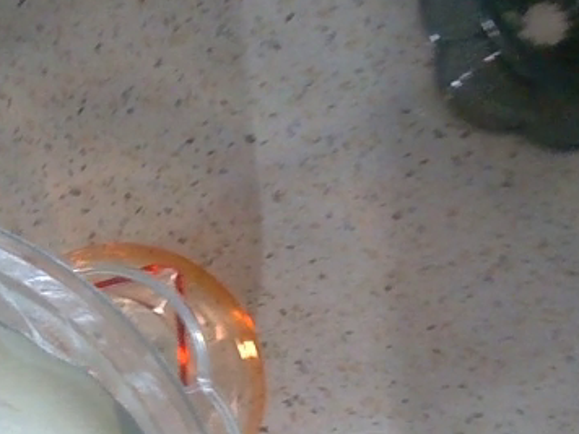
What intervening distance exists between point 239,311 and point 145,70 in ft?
0.33

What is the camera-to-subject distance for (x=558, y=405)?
23.8cm

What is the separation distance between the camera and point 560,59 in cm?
23.6

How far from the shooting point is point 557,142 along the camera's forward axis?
0.764ft

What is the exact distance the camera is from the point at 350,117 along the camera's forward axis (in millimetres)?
245

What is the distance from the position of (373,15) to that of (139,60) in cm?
9.1

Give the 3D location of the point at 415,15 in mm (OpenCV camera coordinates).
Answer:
(47, -76, 247)

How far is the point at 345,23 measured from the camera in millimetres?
247

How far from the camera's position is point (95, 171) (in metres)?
0.24

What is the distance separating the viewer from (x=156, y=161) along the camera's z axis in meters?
0.24

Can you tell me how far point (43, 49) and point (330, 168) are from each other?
12.1cm

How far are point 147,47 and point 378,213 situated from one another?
4.29 inches

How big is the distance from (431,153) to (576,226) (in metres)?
0.06

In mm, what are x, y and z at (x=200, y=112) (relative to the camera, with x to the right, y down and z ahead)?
(-34, -39, 246)

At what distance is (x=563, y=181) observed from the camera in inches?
9.57

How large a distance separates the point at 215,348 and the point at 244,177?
0.07m

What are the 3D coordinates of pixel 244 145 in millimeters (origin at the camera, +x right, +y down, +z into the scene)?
(-17, -27, 245)

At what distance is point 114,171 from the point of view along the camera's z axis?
9.65 inches
